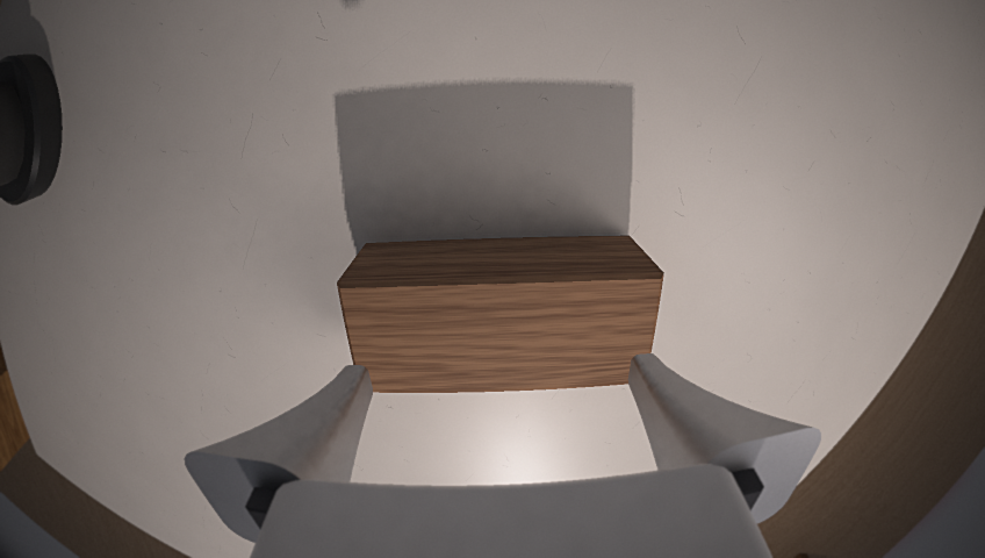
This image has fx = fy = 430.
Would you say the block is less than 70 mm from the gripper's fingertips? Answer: yes
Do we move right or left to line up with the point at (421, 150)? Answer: Easy: left.
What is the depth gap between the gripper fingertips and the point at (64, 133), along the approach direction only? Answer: 76 mm ahead.
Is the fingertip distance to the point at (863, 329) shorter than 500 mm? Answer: yes
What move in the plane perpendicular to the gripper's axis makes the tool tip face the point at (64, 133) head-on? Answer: Correction is 238 mm left and 84 mm up.
